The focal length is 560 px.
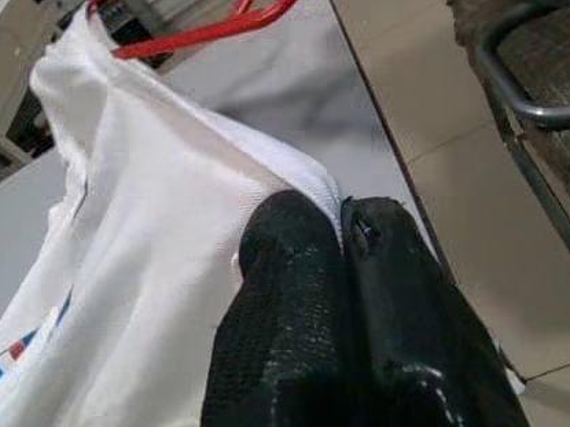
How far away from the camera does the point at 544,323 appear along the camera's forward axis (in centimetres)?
91.1

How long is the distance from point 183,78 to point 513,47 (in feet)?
1.576

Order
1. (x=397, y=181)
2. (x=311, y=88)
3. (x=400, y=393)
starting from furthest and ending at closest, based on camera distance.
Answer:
(x=311, y=88)
(x=397, y=181)
(x=400, y=393)

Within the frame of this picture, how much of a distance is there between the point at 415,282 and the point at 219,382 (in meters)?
0.025

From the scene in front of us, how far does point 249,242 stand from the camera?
82mm

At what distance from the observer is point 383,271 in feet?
0.229

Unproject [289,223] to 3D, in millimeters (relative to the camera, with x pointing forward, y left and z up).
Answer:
(81, -1, -1)

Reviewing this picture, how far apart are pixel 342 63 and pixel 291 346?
0.332 metres

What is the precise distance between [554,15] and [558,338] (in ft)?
1.623

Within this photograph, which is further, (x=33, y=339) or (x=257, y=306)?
(x=33, y=339)

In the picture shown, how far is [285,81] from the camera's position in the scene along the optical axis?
395 mm

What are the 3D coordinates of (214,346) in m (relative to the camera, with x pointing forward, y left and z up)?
(0.067, 0.008, -0.016)

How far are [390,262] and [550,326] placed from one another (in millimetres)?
947

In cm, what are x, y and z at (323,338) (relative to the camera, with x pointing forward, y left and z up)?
(6.3, -0.4, -1.4)

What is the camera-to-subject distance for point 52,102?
319 millimetres

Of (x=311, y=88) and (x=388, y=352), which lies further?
(x=311, y=88)

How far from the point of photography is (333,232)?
0.269 feet

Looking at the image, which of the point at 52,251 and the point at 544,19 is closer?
the point at 52,251

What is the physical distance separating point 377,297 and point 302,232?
0.016m

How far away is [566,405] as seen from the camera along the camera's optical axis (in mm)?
845

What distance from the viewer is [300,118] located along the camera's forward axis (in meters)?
0.356

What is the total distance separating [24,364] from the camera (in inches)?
10.90

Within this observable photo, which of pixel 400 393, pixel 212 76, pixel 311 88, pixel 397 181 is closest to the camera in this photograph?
pixel 400 393
